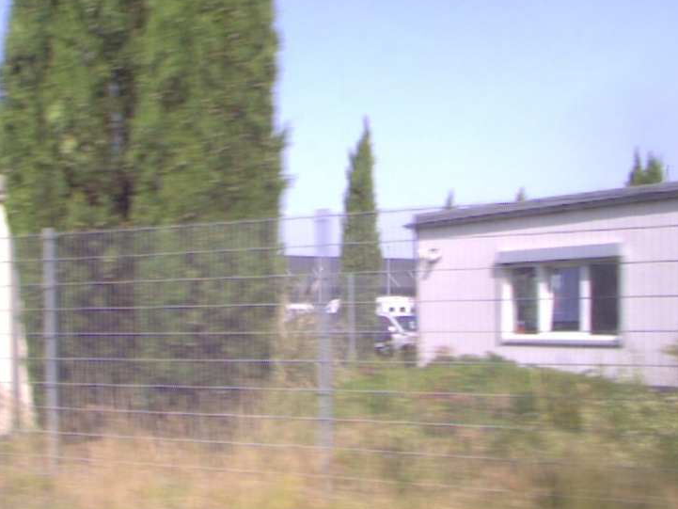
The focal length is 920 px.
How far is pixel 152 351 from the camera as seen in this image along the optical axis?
7869mm

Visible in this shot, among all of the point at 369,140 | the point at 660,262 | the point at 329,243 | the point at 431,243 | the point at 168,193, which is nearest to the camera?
the point at 329,243

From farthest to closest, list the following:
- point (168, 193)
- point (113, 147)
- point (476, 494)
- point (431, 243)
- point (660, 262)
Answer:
1. point (431, 243)
2. point (660, 262)
3. point (113, 147)
4. point (168, 193)
5. point (476, 494)

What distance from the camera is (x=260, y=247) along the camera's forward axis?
816 cm

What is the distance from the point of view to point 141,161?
8.16 m

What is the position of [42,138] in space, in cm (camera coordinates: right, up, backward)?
(-268, 101, -823)

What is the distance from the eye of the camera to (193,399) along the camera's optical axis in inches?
315

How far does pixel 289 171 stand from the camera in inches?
338

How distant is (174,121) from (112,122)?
2.59ft

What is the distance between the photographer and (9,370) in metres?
9.57

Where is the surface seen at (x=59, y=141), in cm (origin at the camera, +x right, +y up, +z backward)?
(-251, 97, -817)

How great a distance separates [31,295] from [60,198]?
3.00 feet

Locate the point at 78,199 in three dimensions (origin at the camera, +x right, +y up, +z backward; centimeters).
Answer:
(-236, 48, -818)

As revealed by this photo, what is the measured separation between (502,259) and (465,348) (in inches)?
68.2

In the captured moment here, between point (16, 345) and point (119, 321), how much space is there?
179 cm

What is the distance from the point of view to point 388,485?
6.76 m

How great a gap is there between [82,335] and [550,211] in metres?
9.26

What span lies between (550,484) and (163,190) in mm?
3984

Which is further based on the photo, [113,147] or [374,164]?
[374,164]

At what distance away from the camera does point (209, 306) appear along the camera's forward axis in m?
7.77

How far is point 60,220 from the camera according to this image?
820cm

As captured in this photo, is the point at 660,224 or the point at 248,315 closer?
the point at 248,315

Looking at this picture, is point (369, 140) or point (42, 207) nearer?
point (42, 207)
